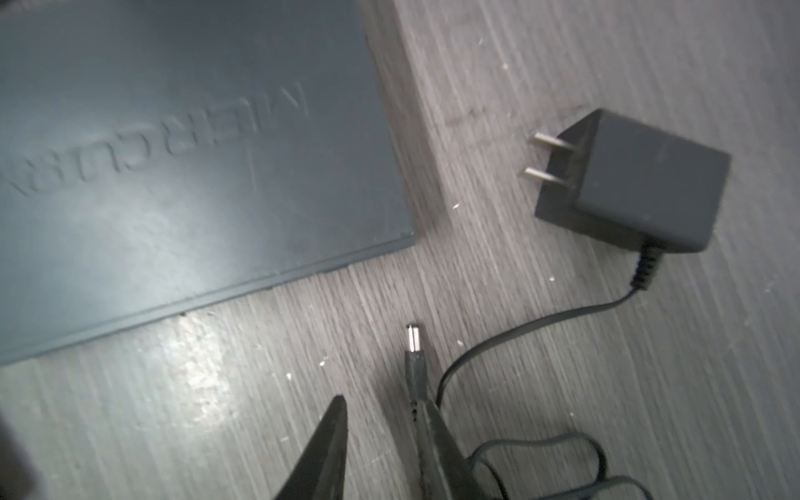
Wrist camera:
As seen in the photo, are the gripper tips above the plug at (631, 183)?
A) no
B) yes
A
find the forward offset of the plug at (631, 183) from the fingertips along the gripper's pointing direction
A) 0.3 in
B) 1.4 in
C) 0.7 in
B
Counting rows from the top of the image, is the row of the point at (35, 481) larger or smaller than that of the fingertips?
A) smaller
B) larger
B
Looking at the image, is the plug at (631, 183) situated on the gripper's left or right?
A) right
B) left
A
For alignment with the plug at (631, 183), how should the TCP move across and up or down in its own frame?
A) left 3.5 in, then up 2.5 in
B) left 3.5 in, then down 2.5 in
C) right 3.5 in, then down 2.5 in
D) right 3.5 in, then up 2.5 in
D
